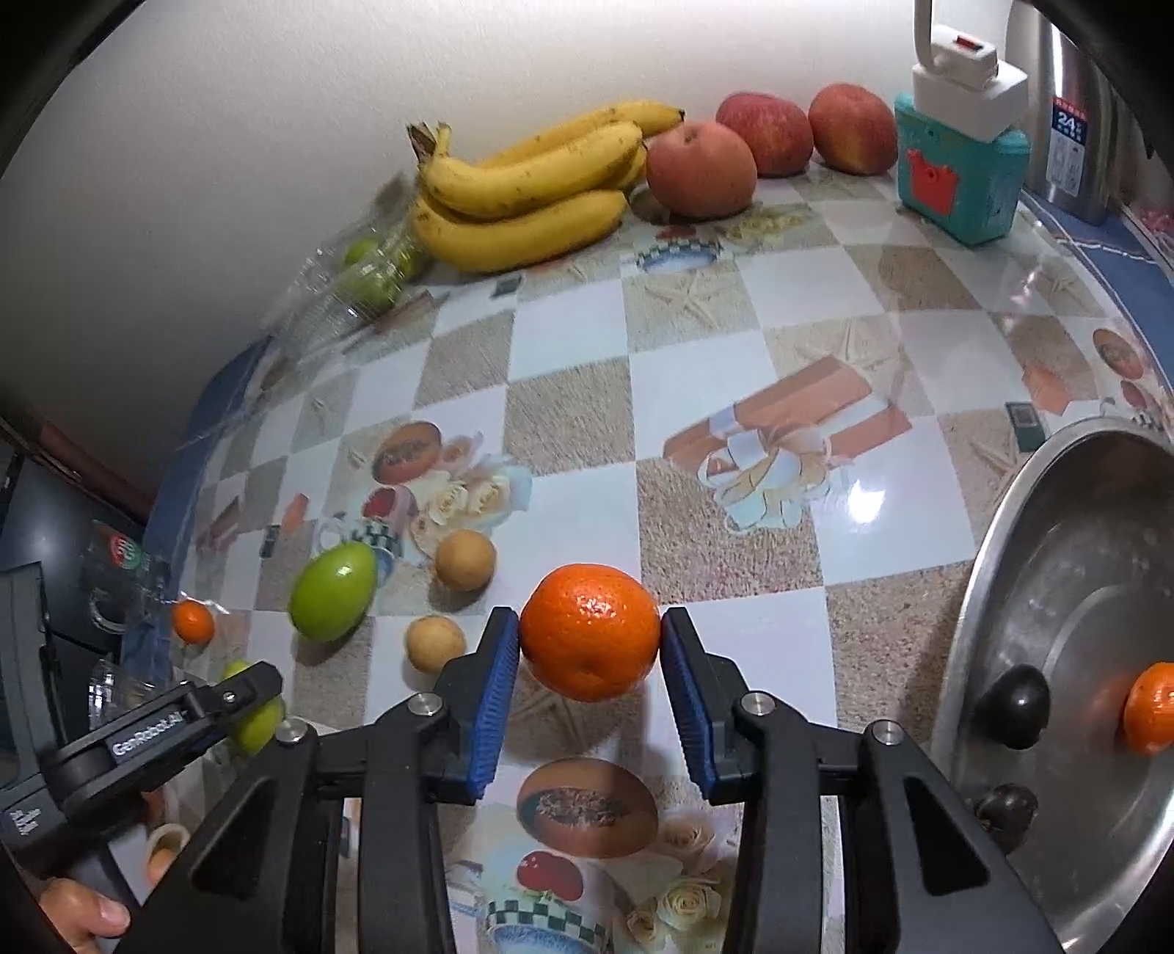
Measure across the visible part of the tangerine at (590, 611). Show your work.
Actual size ~ 3.9 cm
Edges: (590, 563), (590, 702)
Size in pixels = 702 - 563 = 139 px
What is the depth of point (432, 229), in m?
0.279
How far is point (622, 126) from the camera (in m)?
0.220
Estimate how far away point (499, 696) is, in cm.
9.0
